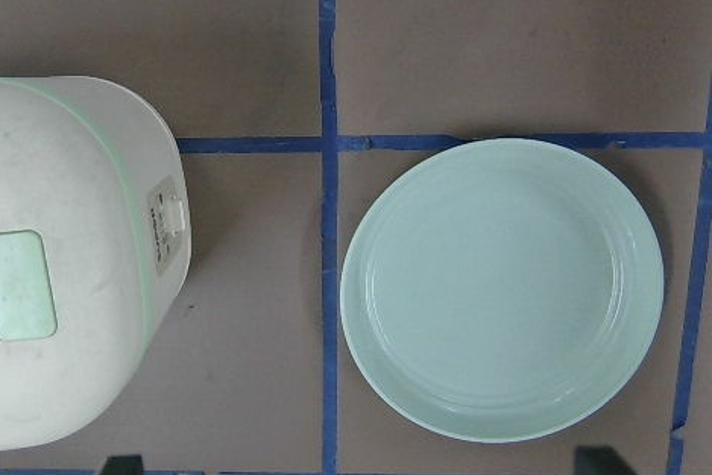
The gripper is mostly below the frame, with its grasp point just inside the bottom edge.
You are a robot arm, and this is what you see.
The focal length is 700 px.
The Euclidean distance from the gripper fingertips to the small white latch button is 24.0 centimetres.
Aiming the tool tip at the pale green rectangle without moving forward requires 12.7 centimetres left and 1.7 centimetres up.
